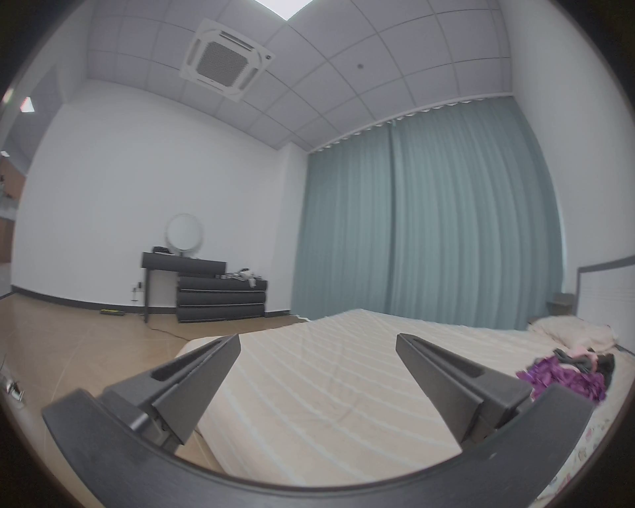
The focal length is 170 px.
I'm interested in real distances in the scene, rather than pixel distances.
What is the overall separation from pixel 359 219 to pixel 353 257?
1.561 ft

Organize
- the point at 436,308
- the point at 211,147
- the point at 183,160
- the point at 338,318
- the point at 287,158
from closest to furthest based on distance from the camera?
the point at 338,318 → the point at 436,308 → the point at 183,160 → the point at 211,147 → the point at 287,158

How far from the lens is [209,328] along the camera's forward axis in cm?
163.5

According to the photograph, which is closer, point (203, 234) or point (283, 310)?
point (203, 234)

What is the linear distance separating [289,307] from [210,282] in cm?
130.2

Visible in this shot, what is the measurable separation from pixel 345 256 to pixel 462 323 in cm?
149.6

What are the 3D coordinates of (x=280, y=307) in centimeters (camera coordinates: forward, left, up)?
(257.0, 56.6, -83.2)

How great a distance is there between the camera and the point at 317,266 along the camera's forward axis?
2460 millimetres

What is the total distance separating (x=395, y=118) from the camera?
6.084ft

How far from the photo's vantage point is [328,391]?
42.2 cm

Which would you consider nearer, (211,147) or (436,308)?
(436,308)

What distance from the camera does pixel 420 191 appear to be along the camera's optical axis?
162.6cm

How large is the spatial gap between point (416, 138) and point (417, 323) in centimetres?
207.6

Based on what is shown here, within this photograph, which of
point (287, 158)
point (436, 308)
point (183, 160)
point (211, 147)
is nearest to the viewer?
point (436, 308)

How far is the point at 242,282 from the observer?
2.154 meters

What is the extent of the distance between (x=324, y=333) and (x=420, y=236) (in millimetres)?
1374

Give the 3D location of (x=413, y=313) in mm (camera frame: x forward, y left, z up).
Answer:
(1542, -979, -595)

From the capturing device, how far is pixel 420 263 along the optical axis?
157.1cm

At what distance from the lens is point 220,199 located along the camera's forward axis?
7.354 feet

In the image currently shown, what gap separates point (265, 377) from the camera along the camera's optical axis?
459 millimetres

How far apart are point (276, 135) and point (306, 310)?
2895 millimetres

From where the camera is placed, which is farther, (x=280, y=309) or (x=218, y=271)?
(x=280, y=309)

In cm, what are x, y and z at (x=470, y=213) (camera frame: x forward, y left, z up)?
(127.2, -147.6, 39.3)
